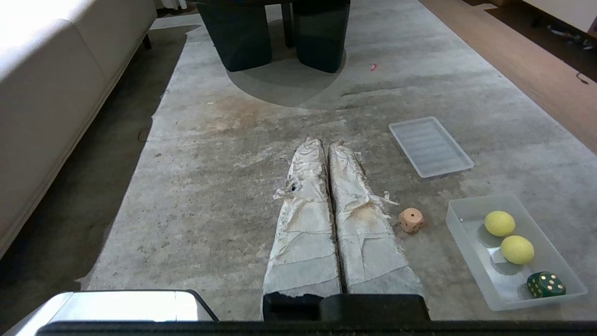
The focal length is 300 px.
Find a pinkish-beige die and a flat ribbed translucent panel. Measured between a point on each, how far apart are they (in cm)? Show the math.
Pinkish-beige die: pixel (410, 220), depth: about 79.0 cm
Flat ribbed translucent panel: pixel (430, 145), depth: about 103.6 cm
Difference across the image: about 27.0 cm
Depth difference = 103.6 - 79.0 = 24.6 cm
Straight-line distance = sqrt(difference across the image^2 + depth difference^2) = sqrt(27.0^2 + 24.6^2) = 36.5 cm
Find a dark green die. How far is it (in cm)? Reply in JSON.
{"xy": [545, 284], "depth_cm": 64.6}
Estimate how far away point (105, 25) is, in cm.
119.9
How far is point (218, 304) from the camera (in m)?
0.730
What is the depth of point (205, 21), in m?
1.313
